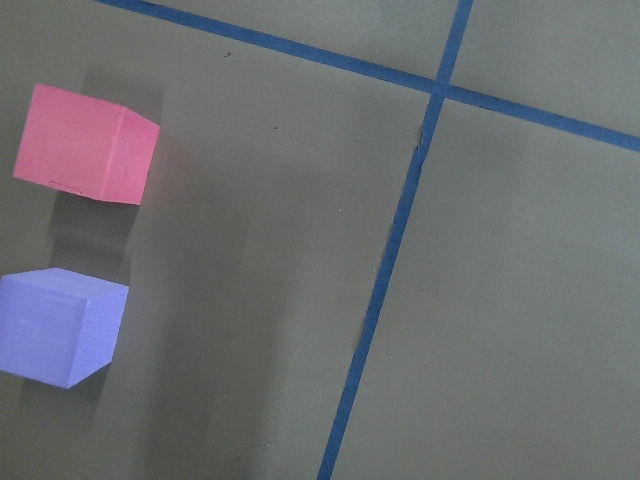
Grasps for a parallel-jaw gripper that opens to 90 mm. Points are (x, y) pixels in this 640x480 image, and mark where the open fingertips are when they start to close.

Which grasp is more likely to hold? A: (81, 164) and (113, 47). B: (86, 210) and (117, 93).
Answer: B

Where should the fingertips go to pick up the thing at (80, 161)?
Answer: [[90, 213], [103, 87]]

